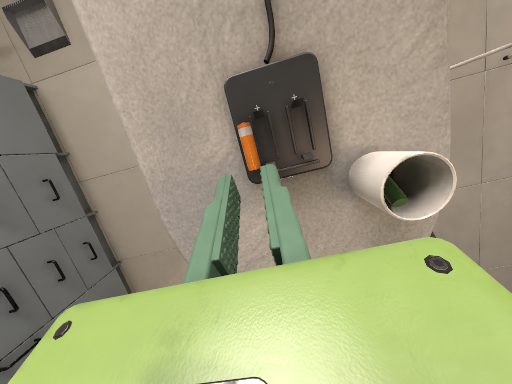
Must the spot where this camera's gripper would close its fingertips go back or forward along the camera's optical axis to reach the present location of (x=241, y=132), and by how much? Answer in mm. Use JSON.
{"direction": "forward", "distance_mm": 42}

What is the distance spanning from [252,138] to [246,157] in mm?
21

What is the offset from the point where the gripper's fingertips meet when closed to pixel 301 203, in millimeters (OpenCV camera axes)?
(64, 30, 87)

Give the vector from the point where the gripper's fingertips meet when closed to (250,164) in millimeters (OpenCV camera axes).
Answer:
(-1, -14, 49)

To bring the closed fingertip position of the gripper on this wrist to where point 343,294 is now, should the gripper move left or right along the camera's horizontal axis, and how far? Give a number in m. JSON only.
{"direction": "right", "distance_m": 0.024}

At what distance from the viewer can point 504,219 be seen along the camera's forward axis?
1.099 meters

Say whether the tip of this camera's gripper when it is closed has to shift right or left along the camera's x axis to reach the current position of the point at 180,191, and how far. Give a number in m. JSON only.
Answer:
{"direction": "left", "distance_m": 0.094}

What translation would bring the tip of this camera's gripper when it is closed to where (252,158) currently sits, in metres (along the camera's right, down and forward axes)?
(0.001, -0.020, 0.047)

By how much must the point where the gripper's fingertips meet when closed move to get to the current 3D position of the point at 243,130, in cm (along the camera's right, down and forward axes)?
(-0.8, -4.8, 4.1)

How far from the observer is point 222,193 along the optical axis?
0.357 feet

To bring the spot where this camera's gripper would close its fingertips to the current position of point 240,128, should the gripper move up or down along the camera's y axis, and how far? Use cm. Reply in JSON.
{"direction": "up", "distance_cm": 5.0}

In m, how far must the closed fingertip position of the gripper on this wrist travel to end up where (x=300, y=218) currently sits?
0.123

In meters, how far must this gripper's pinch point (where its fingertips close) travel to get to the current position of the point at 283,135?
0.079

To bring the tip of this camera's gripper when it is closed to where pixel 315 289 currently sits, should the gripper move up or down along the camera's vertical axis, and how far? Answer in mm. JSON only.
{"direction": "down", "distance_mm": 37}

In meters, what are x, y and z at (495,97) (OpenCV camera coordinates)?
(1.260, -0.497, 0.946)

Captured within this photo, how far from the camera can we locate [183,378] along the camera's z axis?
0.111 ft

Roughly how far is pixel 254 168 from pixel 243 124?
0.046 m

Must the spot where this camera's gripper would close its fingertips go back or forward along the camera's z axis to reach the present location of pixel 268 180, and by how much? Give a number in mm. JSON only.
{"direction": "back", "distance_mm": 38}

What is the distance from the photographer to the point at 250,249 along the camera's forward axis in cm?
25.2

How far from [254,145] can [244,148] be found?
0.037ft
